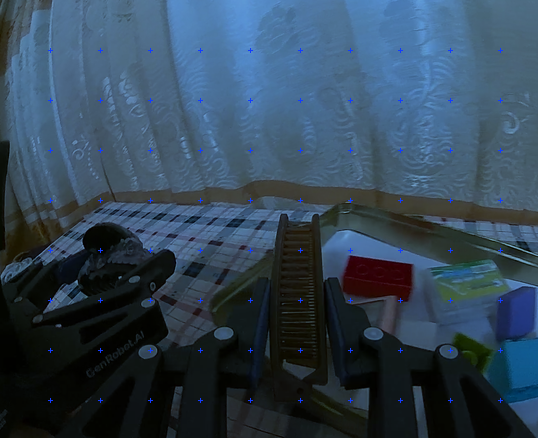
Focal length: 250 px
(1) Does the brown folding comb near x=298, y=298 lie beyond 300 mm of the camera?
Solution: No
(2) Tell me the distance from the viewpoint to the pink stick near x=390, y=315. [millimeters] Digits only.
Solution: 140
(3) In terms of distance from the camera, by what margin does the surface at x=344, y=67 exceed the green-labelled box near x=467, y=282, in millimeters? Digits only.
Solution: 89
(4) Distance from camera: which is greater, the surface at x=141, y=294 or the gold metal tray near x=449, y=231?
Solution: gold metal tray near x=449, y=231
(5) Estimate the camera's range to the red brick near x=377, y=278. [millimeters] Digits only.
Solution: 201
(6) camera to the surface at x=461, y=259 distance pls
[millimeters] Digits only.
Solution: 203
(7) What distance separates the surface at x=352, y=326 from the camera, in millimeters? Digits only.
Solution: 80
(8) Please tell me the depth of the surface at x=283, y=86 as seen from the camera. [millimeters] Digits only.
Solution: 313
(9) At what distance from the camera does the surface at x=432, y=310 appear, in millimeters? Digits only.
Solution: 171
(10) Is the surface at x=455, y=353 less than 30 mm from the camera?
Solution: No
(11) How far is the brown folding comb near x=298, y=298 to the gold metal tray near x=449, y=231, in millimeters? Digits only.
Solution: 197
